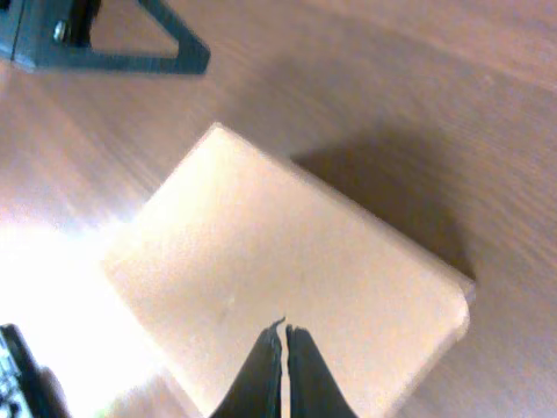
| point column 43, row 239 camera distance (centimeters) | 56.7 |
| range to point column 176, row 202 (centimeters) | 27.6 |
| closest to lens, point column 73, row 132 or point column 251, row 78 | point column 251, row 78 |
| point column 43, row 239 distance from point column 108, row 314 (centimeters) | 19.2 |
| point column 539, row 318 distance from lens (centimeters) | 23.8 |
| point column 108, row 314 z-depth (centimeters) | 46.8 |
| dist point column 73, row 132 to point column 539, row 318 (centimeters) | 60.0 |
